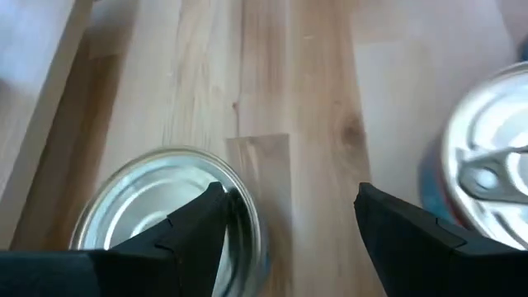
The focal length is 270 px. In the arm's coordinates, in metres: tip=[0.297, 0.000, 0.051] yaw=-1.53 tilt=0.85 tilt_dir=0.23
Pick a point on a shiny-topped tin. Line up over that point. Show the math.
Shiny-topped tin: pixel (484, 145)
Spot straight below the gripper: (301, 219)
Offset right in the image ≈ 0.075 m
Offset up in the image ≈ 0.015 m
Image right, in the arm's axes = (cos(yaw), sin(yaw)) = (cos(-1.53), sin(-1.53)) = (0.041, -0.999)
Image up, in the arm's axes = (-sin(yaw), cos(yaw)) = (0.999, 0.041)
Move = offset right · image right + offset up · image up = 0.075 · (0.041, -0.999) + 0.015 · (0.999, 0.041) = (0.018, -0.074) m
Target = tip + move = (0.297, 0.000) + (0.018, -0.074) = (0.315, -0.074) m
Length of the move = √(0.018² + (-0.074)²) = 0.076 m
Lined up already (within 0.02 m)? 0.076 ≥ 0.02, so no
